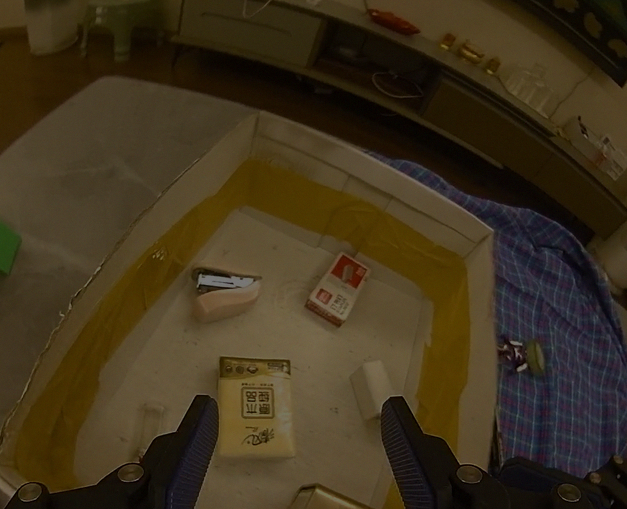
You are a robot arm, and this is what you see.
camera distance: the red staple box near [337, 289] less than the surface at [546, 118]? Yes.
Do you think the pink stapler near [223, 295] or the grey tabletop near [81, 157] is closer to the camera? The pink stapler.
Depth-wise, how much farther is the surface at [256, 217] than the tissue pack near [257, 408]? 13.7 cm.
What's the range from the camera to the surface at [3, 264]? 24.6 cm.
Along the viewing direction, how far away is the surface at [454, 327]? 26.6 cm.
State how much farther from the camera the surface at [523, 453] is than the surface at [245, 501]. 8.5 cm.
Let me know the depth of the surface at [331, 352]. 30.2 cm.
